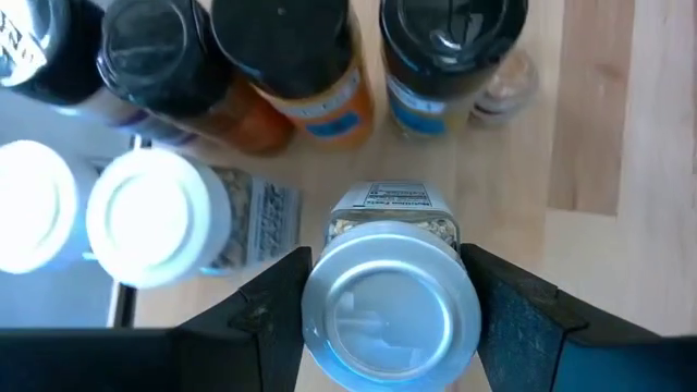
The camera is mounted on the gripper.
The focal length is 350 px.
Please report the distance between the fingertips and the silver-lidded spice jar at x=391, y=305.
[A] 29 millimetres
[B] 13 millimetres
A
